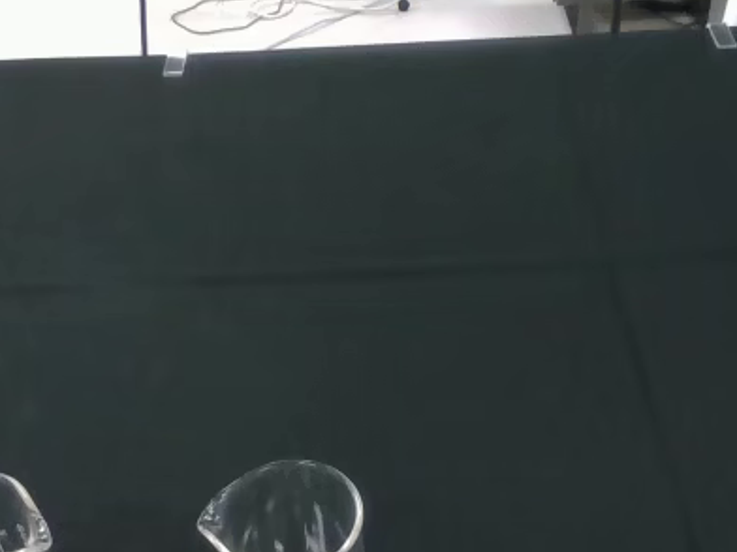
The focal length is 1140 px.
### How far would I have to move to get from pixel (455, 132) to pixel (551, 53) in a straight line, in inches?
The estimated distance from pixel (551, 53) to pixel (455, 132) is 6.2 inches.

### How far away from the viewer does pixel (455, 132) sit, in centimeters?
The z-distance from the camera to pixel (455, 132) is 94.2 centimeters.

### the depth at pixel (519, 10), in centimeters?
Pixel (519, 10) is at a depth of 256.9 centimeters.

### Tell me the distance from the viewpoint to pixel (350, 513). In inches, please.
Pixel (350, 513) has a depth from the camera of 20.6 inches.

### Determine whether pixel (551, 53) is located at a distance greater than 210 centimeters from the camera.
no

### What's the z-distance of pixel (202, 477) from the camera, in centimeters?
From the viewpoint of this photo, pixel (202, 477) is 66.1 centimeters away.

